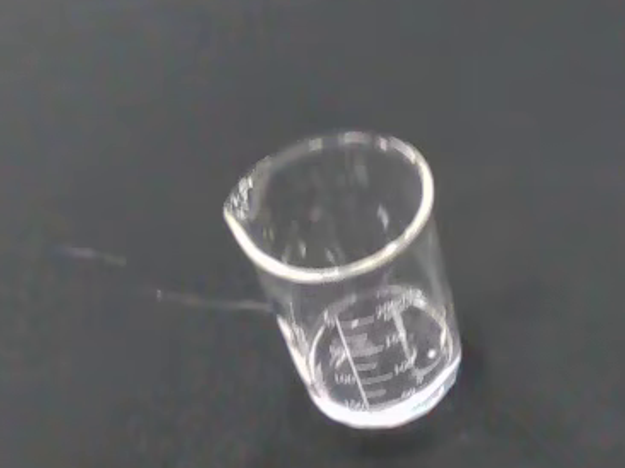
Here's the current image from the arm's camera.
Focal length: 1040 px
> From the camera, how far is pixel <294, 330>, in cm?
roughly 36.9 cm
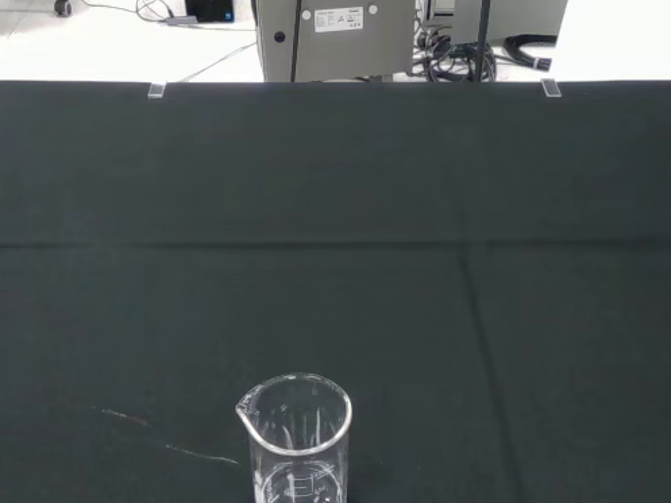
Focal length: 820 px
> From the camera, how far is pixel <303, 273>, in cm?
roughly 76.6 cm
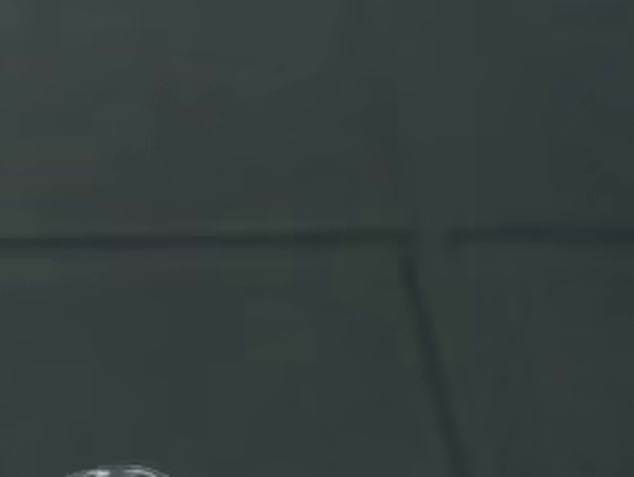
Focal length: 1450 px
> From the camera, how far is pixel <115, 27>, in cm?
roughly 96.1 cm
